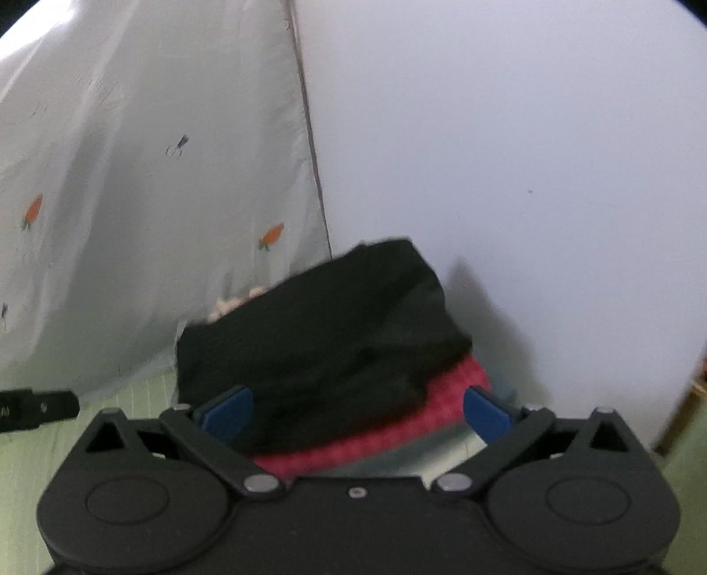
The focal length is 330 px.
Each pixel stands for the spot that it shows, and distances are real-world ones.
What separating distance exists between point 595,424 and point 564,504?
0.038 meters

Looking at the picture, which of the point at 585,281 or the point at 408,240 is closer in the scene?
the point at 585,281

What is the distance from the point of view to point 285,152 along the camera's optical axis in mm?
583

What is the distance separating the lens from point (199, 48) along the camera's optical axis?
404mm

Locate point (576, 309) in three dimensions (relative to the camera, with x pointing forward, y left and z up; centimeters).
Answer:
(24.9, -19.3, -0.1)

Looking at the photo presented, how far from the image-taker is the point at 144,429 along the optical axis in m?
0.072

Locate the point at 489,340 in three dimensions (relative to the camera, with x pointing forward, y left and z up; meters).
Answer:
(0.369, -0.153, -0.038)

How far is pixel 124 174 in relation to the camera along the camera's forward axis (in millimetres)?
436

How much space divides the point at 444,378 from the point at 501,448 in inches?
8.25

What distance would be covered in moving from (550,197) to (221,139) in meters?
0.538

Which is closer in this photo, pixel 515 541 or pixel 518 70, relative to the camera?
pixel 515 541

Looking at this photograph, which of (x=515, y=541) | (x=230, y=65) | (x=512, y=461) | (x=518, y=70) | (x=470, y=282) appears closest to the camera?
(x=515, y=541)

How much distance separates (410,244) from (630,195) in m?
0.221

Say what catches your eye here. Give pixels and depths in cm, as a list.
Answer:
- white wall [508, 155]: 25.6 cm
- red garment [383, 437]: 23.9 cm

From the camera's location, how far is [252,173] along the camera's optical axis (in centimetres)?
57.1

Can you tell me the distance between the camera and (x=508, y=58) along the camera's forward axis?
202mm

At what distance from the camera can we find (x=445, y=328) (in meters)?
0.280

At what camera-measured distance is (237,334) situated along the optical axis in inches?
11.35
